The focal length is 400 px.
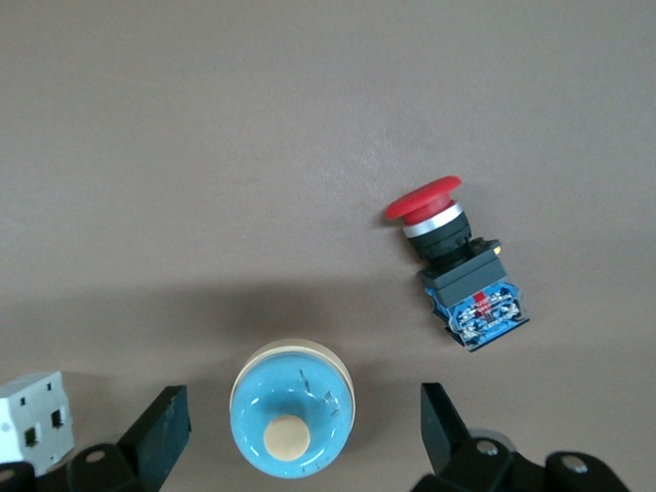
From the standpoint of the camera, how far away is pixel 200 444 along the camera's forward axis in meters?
0.212

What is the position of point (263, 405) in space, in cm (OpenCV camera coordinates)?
(-3.0, 7.0, 17.7)

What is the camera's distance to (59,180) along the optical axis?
0.669 ft

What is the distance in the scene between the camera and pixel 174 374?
0.210 meters

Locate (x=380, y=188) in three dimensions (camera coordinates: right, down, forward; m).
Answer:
(0.026, -0.031, 0.207)

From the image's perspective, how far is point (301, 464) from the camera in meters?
0.176

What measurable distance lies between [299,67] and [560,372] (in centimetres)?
21.3

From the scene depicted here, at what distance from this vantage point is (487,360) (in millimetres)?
212

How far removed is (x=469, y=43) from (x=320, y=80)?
3.14 inches

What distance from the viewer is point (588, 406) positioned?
0.702 ft

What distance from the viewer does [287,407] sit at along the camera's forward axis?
0.174m

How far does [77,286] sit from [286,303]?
4.34 inches

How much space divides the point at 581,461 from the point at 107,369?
0.213 m

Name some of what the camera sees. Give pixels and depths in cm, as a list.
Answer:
- red push button (455, 270): 18.0 cm
- blue bell (293, 412): 17.4 cm

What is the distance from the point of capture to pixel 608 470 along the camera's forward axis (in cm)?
9.4
